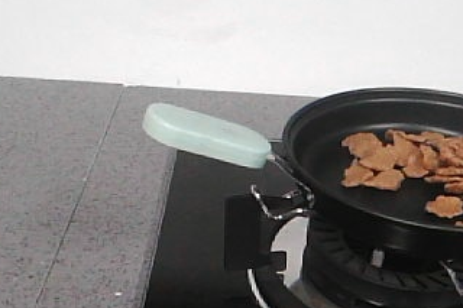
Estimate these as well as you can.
Is the horizontal gap from the black frying pan at [379, 219] to the left edge bigger than half the image width?
=> Yes.
Rotate the picture 90 degrees anticlockwise: which edge, bottom or top, is the black frying pan at [379, 219] now closer to?
=> Top.
